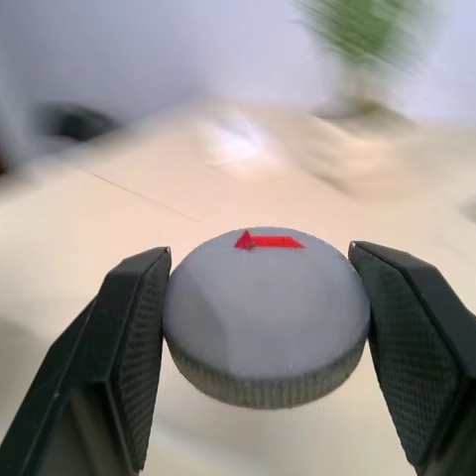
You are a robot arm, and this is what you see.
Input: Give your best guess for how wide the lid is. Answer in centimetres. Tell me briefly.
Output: About 4.4 cm.
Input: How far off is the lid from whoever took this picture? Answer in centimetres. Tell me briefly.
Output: I'd say 8.0 cm.
